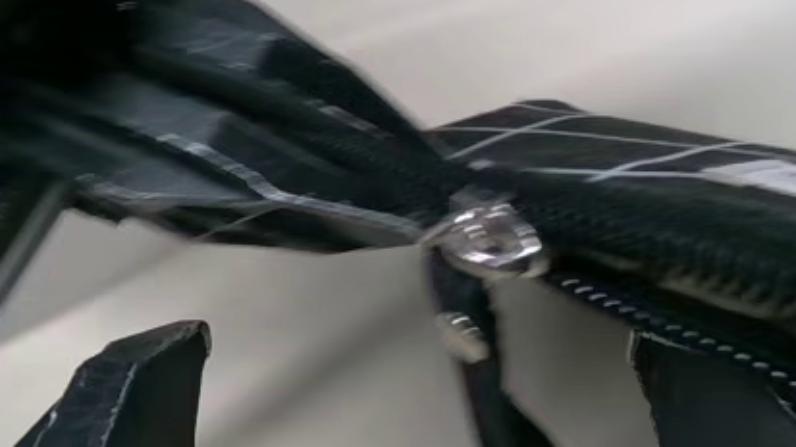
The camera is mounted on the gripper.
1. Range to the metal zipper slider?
Roughly 8.9 cm
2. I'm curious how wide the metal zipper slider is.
Roughly 1.2 cm
